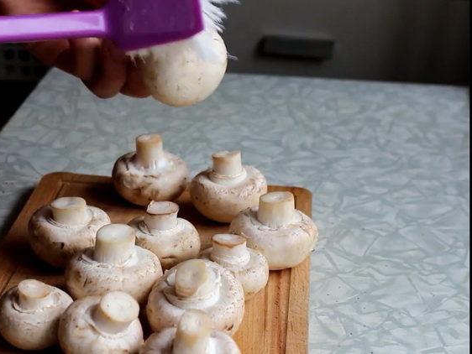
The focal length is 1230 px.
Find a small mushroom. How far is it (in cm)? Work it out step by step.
Pixel: (196, 295)
Opposite edges: (149, 297), (243, 294)
Size in the image = √((243 - 149)² + (297 - 294)²) = 94 px
True size ≈ 4.8 cm
Depth = focal length · true size / size in the image = 1230 · 4.8 / 94 = 62.8 cm
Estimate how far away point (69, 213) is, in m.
0.699
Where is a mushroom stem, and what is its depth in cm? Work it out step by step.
Pixel: (115, 312)
Opposite edges: (94, 323), (136, 301)
Size in the image = √((136 - 94)² + (323 - 301)²) = 47 px
True size ≈ 2.3 cm
Depth = focal length · true size / size in the image = 1230 · 2.3 / 47 = 60.2 cm
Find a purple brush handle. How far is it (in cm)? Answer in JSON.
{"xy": [45, 27], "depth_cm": 61.0}
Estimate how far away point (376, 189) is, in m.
0.822
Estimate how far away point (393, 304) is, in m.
0.695
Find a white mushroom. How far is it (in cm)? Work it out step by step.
Pixel: (113, 266)
Opposite edges: (65, 273), (159, 259)
Size in the image = √((159 - 65)² + (273 - 259)²) = 95 px
True size ≈ 5.0 cm
Depth = focal length · true size / size in the image = 1230 · 5.0 / 95 = 64.7 cm
